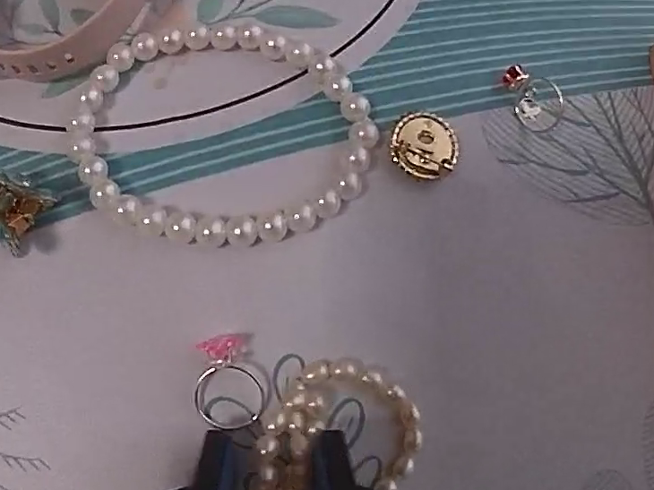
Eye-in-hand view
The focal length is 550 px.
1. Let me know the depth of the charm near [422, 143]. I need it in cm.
13.7 cm.
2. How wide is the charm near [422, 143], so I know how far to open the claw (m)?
0.019 m.
